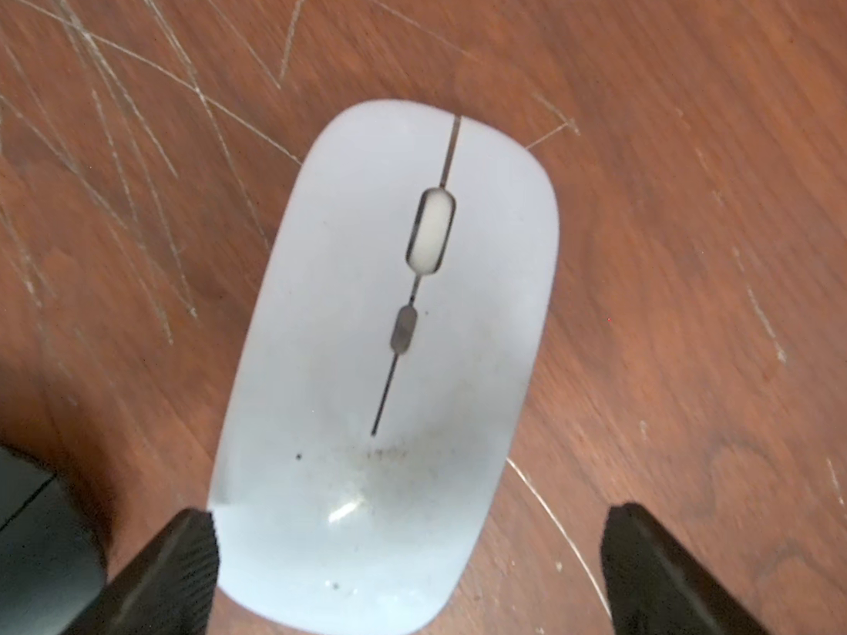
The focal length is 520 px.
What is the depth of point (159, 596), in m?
0.073
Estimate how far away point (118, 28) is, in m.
0.117
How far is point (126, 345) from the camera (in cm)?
12.1
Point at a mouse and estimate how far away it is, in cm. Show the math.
Position in the image: (405, 292)
Edges: (247, 333), (520, 413)
Apparent span = √((520 - 247)² + (413 - 333)²) = 284 px
Actual span ≈ 5.8 cm
Depth = focal length · actual span / apparent span = 520 · 5.8 / 284 = 10.6 cm
